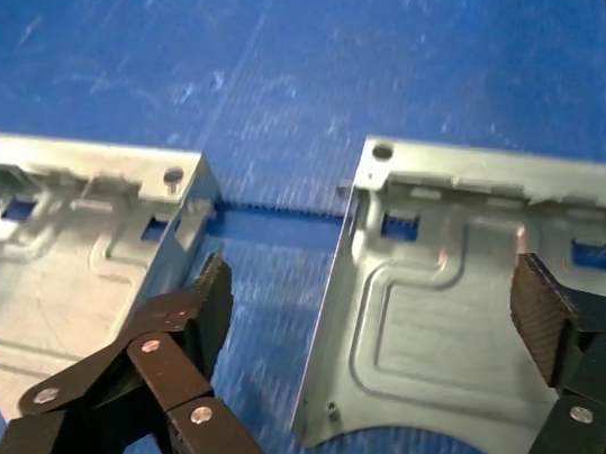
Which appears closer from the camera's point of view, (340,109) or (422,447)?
(422,447)

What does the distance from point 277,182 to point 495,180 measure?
10.0 cm

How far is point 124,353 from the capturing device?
4.18 inches

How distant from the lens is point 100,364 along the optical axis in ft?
0.337

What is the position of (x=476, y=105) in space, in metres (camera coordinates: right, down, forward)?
(0.092, -0.064, 0.255)

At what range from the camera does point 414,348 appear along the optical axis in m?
0.181

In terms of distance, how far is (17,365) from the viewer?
0.655 feet

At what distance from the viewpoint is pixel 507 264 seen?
19.5cm

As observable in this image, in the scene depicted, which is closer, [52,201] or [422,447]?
[422,447]

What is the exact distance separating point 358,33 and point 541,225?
0.548 ft

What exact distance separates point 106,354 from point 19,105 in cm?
24.6

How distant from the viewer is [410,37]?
29.2cm

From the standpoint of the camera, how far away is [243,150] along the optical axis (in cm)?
25.3

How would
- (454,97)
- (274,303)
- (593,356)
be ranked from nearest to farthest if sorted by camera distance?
(593,356)
(274,303)
(454,97)

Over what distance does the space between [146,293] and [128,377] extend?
0.090 metres

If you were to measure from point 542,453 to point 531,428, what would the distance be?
10.4cm

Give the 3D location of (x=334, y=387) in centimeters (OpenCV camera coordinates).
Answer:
(1.2, 5.8, 17.6)

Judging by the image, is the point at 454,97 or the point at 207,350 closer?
the point at 207,350

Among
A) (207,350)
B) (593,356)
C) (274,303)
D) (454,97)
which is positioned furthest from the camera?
(454,97)

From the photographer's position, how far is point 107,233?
0.745ft

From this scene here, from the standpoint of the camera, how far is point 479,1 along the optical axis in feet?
0.999

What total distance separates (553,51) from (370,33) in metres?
0.106

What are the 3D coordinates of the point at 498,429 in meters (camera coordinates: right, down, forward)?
(0.067, 0.070, 0.161)
